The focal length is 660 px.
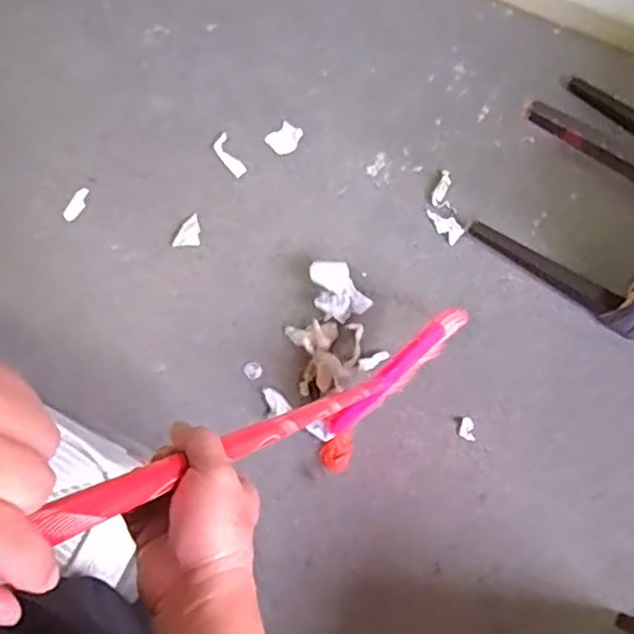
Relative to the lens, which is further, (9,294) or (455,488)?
(9,294)

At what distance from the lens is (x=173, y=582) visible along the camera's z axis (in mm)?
412

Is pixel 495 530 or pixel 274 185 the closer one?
pixel 495 530

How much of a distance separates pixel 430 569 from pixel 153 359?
0.717m

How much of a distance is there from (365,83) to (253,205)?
418 millimetres

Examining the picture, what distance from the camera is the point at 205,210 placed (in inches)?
59.36

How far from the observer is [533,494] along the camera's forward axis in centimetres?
132.9

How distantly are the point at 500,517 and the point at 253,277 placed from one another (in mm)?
715

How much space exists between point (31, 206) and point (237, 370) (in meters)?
0.630

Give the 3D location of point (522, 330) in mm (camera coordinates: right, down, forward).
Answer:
(448, 30, 1443)

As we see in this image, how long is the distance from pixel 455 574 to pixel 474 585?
40 millimetres

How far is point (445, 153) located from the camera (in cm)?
154.9

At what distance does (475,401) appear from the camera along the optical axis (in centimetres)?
138.8

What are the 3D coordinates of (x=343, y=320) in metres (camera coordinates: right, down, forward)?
(0.057, 0.007, 1.416)

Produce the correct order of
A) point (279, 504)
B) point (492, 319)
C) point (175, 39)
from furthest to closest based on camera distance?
point (175, 39), point (492, 319), point (279, 504)

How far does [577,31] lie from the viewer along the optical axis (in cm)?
164.0

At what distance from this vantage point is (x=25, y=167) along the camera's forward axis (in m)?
1.547

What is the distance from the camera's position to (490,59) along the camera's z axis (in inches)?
64.21

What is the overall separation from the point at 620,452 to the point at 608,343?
0.764 feet

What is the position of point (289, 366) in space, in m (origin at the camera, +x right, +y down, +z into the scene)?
(-0.058, 0.104, 1.394)

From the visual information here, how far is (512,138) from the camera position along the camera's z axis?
1.543 m

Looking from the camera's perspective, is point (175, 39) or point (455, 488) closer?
point (455, 488)

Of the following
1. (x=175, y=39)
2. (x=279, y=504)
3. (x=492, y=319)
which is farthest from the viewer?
(x=175, y=39)
